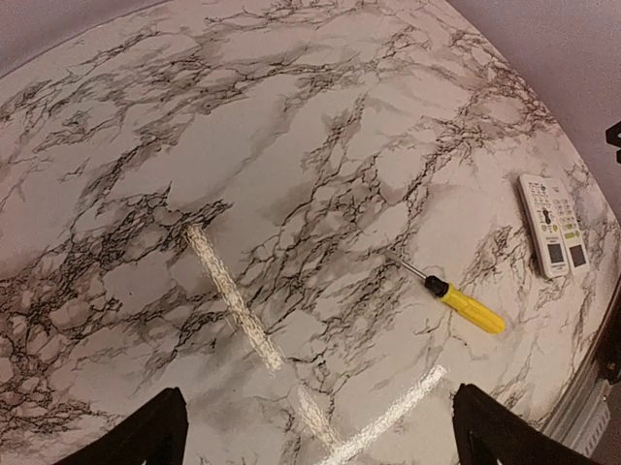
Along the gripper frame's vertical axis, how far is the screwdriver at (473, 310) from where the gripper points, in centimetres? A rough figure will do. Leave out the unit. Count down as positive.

8

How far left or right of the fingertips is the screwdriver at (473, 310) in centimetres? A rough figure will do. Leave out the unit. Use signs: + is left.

-14

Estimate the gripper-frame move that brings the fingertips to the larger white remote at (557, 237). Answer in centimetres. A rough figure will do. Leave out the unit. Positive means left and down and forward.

[-29, 4, 24]

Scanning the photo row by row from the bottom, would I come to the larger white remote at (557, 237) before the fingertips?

no

